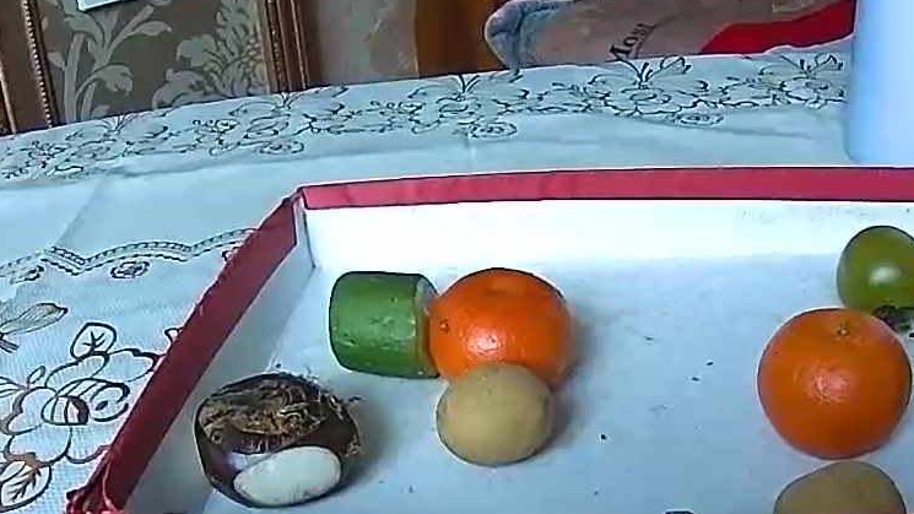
Q: Turning the photo upside down by spinning it 180 degrees, on which side would the tray located at x=680, y=270 appear, right or left?
A. right
B. left
A: B. left
Q: Which piece, right or left, would the tan round fruit located at x=496, y=414 land in if the picture were sliced top to bottom at a point between the tan round fruit located at x=496, y=414 and the orange located at x=837, y=374?
A. left
B. right
A: A. left
Q: Which direction would be a mistaken instruction for sliding from the orange located at x=837, y=374 over to the tan round fruit located at x=496, y=414 in this image, left or right?
A. left
B. right
A: B. right
